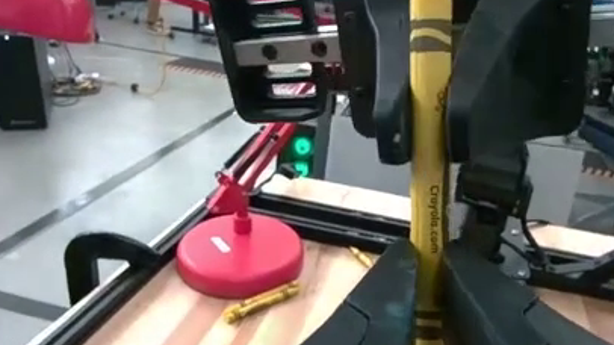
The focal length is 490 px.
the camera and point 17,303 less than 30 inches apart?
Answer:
No
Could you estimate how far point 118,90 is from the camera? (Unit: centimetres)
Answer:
429.1 centimetres
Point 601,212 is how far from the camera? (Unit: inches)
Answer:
91.0 inches
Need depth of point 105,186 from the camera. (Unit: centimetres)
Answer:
272.6 centimetres
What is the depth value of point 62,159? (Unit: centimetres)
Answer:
301.5 centimetres
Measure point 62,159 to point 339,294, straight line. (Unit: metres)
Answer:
2.835 metres
